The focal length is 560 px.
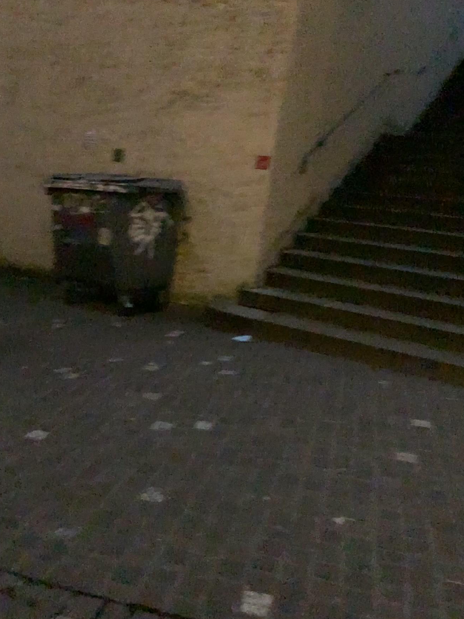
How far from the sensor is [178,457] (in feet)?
9.36

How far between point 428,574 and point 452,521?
40 centimetres

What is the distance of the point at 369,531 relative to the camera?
2.35 m

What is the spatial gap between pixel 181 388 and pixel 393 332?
1.95 m

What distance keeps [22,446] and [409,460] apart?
6.48 ft

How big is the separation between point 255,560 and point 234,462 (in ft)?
2.37

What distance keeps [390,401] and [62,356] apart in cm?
233

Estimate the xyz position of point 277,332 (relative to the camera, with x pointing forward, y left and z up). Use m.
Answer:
(4.84, -0.39, -0.20)

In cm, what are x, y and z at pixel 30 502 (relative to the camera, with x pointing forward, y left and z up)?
(241, 85, -82)

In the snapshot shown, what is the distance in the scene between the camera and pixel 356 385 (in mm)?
3953

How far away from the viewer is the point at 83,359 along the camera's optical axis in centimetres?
411

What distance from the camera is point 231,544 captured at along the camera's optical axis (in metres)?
2.22

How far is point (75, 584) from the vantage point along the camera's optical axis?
6.50ft

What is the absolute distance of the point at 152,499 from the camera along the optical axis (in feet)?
8.14

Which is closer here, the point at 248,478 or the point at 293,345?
the point at 248,478

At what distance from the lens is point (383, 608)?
1948 millimetres

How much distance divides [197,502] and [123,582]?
0.54m

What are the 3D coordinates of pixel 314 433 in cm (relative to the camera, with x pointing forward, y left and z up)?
(321, -46, -70)

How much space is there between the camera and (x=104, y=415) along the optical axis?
3254 mm
